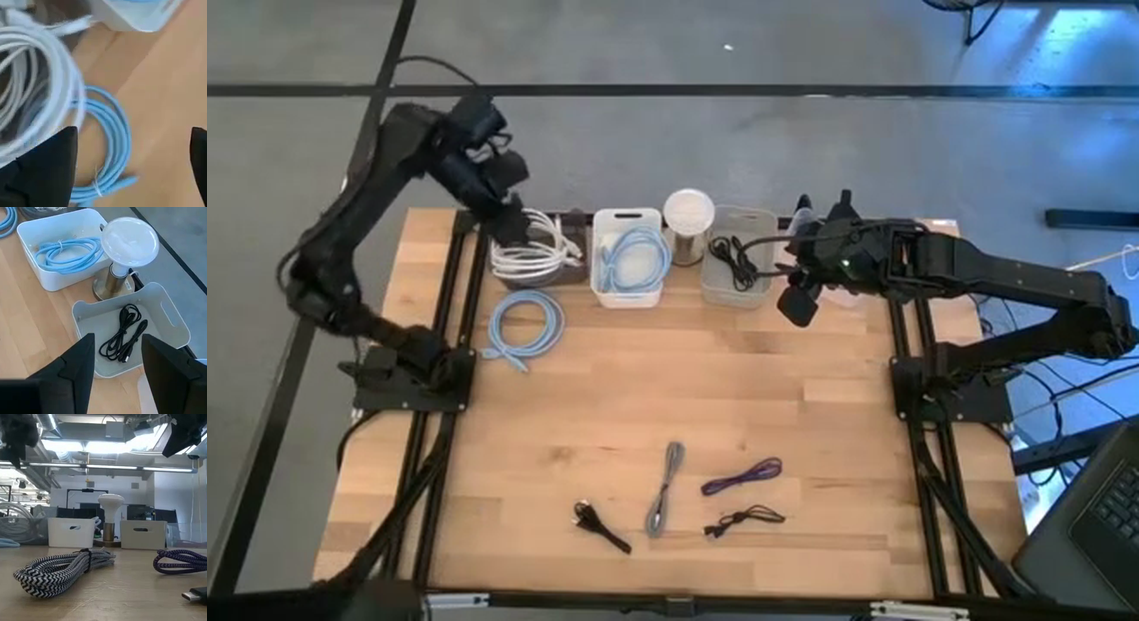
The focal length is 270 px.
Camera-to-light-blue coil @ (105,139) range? About 14.6 inches
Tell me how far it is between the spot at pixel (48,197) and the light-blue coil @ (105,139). About 11.8 inches
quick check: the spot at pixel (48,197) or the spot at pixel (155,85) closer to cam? The spot at pixel (48,197)
